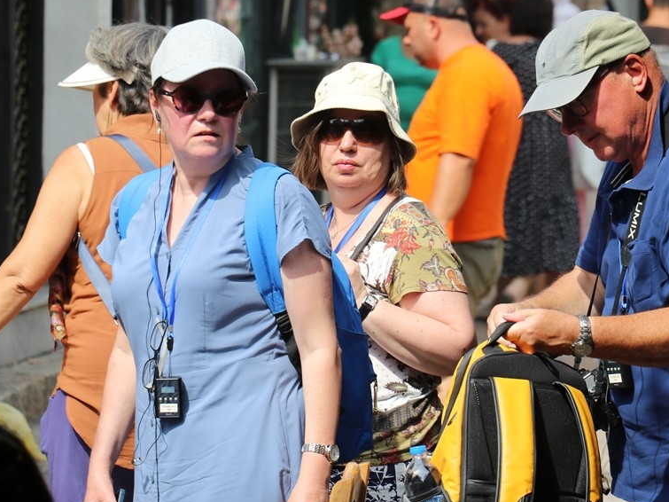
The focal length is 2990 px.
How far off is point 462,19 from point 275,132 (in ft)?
27.3

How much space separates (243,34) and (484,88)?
9.38 meters

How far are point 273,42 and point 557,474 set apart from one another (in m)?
16.4

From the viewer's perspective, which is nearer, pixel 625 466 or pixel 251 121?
pixel 625 466

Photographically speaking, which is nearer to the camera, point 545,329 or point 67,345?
point 545,329

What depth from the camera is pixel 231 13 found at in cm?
2179

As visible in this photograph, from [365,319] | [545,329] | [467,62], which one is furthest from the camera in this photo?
[467,62]

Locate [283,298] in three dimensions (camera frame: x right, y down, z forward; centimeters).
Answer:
(-11, 10, 633)

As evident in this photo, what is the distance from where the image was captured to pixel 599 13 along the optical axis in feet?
22.0

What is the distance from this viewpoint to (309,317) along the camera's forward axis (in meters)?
6.28

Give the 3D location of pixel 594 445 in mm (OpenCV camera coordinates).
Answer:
(555, 416, 6397)

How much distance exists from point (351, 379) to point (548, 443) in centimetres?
48

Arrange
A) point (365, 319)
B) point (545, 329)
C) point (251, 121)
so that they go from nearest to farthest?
1. point (545, 329)
2. point (365, 319)
3. point (251, 121)

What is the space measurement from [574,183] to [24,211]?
12.6 feet

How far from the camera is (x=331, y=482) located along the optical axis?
23.3ft

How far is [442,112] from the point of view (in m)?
13.1

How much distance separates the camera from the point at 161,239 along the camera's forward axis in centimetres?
653

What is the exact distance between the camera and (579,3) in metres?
22.0

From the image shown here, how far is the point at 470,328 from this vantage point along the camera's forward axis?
25.0 ft

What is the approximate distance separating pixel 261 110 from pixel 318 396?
16.1 meters

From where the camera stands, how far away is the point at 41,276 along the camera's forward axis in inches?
320

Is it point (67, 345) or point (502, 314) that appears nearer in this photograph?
point (502, 314)

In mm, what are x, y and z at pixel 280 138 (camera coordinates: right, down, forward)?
(-389, -807, 21508)
